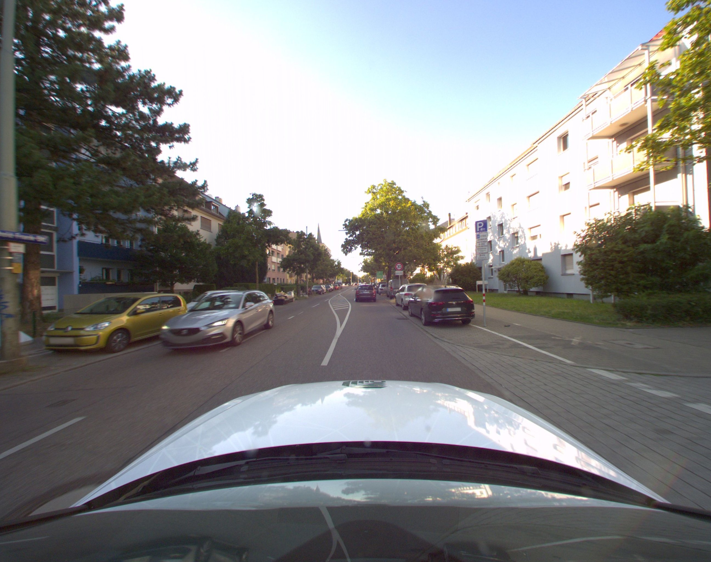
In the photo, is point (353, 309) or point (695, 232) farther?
point (353, 309)

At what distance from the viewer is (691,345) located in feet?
19.1

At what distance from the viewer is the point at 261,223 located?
17.6 m

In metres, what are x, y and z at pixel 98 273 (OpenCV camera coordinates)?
(-19.29, -0.46, 19.59)

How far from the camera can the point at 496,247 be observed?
28709 mm

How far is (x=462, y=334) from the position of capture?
7801mm

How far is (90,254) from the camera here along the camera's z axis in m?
18.0

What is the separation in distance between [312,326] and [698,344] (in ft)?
32.1

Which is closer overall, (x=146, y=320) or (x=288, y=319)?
(x=146, y=320)

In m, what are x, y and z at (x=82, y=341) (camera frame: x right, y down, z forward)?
(-6.78, 1.49, 6.50)

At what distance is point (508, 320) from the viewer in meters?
10.0

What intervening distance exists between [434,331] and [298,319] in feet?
20.1

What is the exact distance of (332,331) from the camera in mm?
8614

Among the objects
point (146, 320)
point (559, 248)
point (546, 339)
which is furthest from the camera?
point (559, 248)

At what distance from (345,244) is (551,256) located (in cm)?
1915

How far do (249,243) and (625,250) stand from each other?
702 inches

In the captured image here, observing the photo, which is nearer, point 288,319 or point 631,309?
point 631,309

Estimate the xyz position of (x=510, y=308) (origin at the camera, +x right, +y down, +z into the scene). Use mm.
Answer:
(7621, 1435, 13502)

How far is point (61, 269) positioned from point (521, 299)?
29.4m

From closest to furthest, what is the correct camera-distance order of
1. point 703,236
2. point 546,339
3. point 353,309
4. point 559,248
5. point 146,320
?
point 546,339 < point 146,320 < point 703,236 < point 353,309 < point 559,248

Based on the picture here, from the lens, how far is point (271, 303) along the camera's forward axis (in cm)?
998

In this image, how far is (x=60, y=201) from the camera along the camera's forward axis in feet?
25.5

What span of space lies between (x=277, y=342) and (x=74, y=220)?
41.9ft
